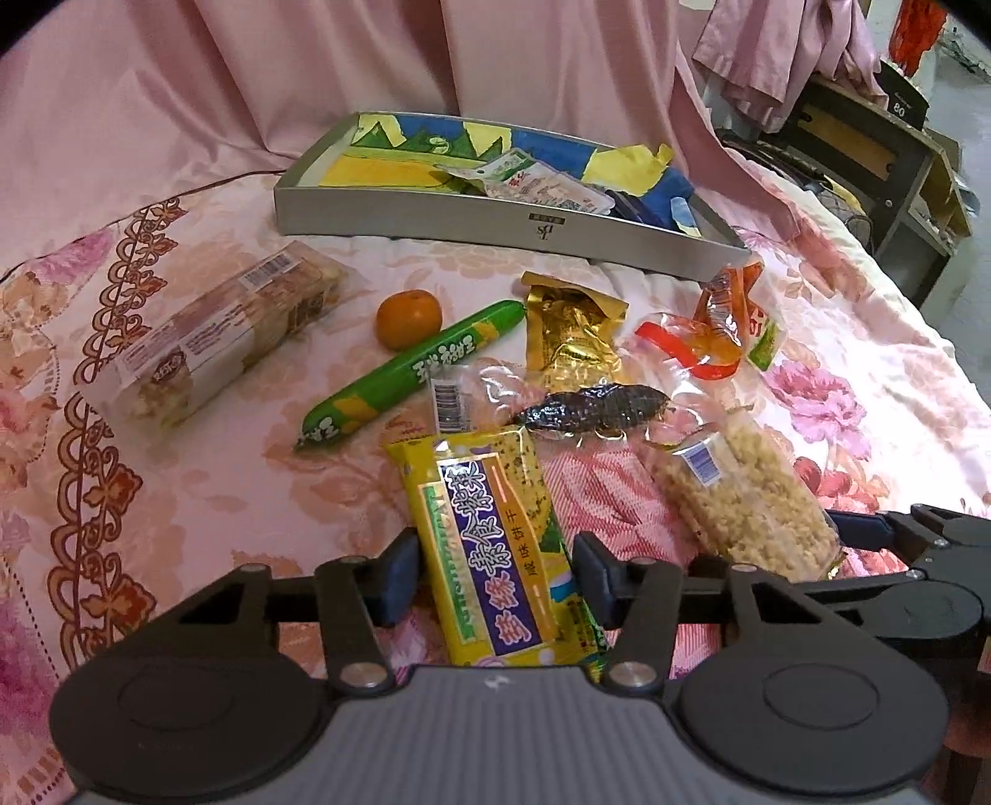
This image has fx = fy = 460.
distance from camera to the gold packet at column 573, row 332? Give it in m. 0.242 meters
Does the green sausage at column 408, row 371 fit in 0.008 meters of space side to side? no
what is distance between the dark fish packet at column 595, row 405 and the yellow cracker packet at column 496, row 545
Give it in m. 0.093 meters
Which would the camera see as farther away: the long biscuit box at column 229, row 341 or the grey tray at column 496, row 226? the grey tray
